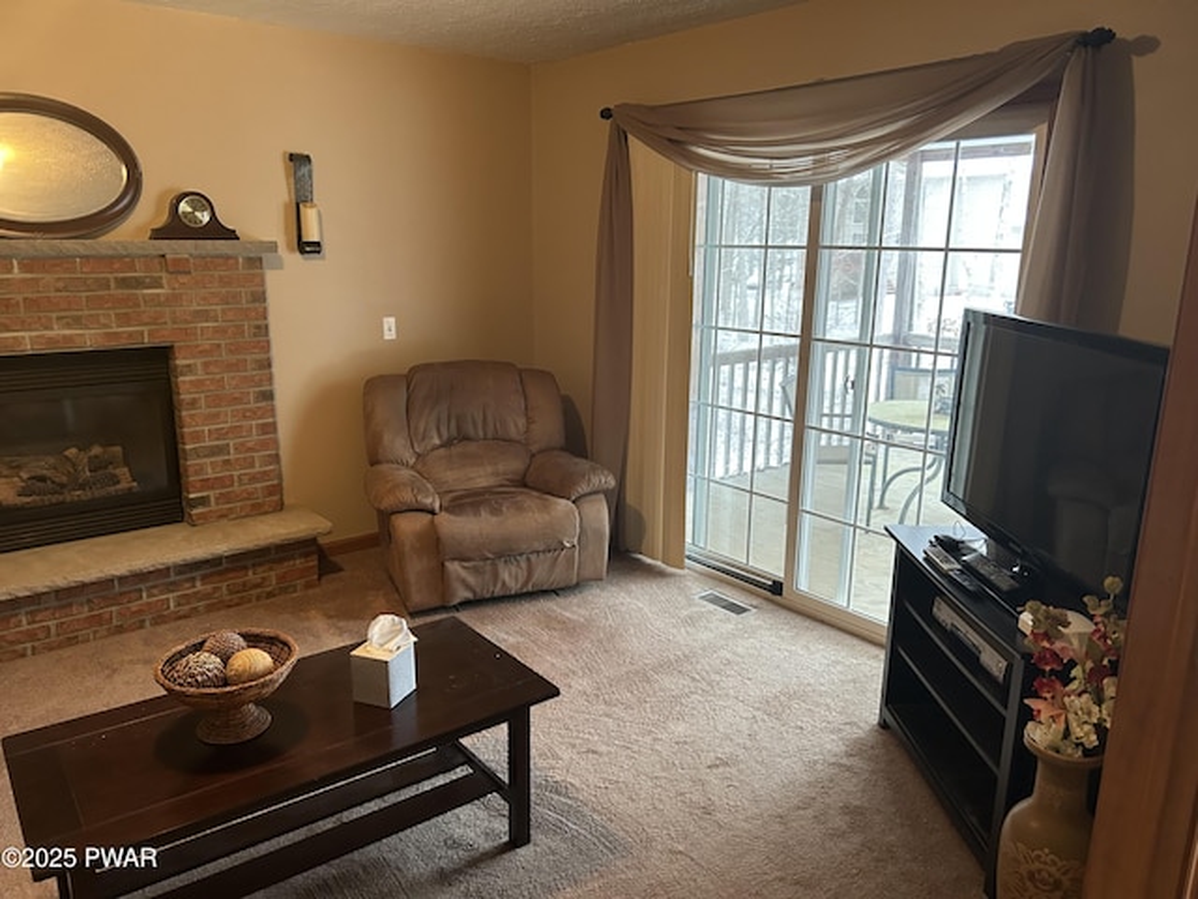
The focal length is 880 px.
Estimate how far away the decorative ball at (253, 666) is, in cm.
189.7
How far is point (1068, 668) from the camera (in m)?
1.820
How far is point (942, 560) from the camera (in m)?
2.550
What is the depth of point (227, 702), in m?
1.942
